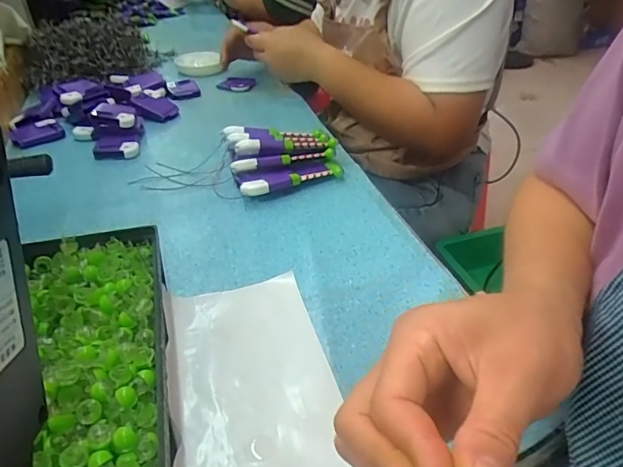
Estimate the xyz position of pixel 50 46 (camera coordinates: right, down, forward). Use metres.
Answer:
(-0.452, -0.325, 0.813)

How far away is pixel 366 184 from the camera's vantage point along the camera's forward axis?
0.535 meters

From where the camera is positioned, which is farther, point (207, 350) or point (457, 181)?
point (457, 181)

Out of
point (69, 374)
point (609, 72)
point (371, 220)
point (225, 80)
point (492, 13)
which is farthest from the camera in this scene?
point (225, 80)

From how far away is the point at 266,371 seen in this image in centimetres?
32.9

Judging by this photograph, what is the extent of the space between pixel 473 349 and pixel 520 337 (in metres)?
0.019

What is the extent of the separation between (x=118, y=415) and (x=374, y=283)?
0.227 metres

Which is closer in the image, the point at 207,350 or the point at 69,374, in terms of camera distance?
the point at 69,374

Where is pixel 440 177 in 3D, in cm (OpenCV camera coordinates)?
(23.0, -10.1, 83.7)

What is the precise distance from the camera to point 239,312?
0.375 meters

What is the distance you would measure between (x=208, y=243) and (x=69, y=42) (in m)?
0.580

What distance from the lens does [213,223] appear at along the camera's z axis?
478 millimetres

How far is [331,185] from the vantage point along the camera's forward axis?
0.536 m

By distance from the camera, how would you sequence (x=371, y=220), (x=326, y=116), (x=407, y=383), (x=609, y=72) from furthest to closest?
(x=326, y=116)
(x=371, y=220)
(x=609, y=72)
(x=407, y=383)

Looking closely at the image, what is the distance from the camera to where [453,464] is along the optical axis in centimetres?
16.4

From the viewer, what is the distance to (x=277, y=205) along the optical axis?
0.506 meters

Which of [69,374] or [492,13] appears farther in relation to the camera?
[492,13]

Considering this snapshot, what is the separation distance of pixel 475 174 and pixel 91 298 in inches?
28.88

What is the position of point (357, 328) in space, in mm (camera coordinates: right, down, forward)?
(36, 74, 363)

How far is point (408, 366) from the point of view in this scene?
0.188m

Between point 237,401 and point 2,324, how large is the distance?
0.607ft

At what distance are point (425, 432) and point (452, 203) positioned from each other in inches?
28.65

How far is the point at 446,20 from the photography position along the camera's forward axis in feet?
2.109
